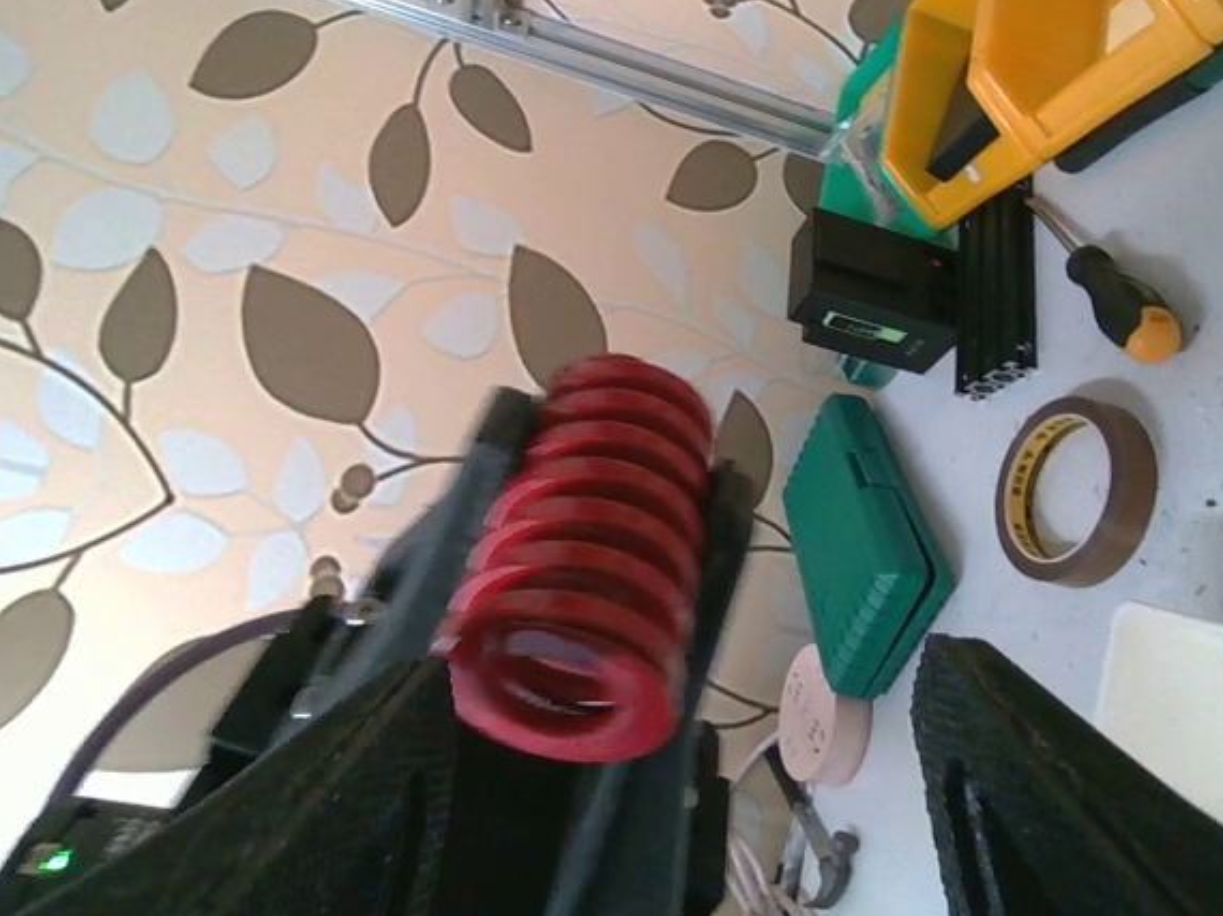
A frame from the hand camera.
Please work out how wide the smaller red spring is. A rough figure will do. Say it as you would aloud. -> Three centimetres
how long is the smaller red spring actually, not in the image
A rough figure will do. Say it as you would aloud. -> Six centimetres
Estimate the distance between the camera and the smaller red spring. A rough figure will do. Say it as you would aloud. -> Ten centimetres
